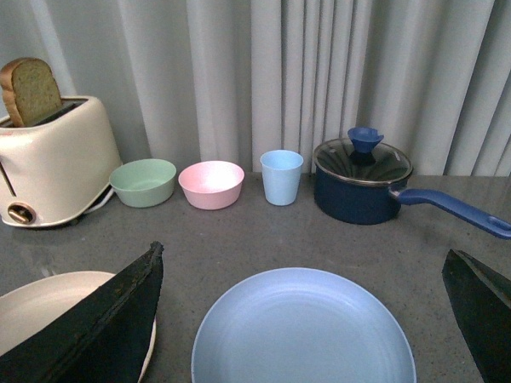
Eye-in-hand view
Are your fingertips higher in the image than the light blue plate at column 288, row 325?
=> Yes
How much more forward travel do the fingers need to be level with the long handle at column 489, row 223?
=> 0.264 metres
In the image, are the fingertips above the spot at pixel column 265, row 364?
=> Yes
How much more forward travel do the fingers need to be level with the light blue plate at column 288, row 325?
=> 0.181 metres
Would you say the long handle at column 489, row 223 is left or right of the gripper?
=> Right
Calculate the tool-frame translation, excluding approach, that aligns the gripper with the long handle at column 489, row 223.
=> Right: 0.262 metres, down: 0.185 metres
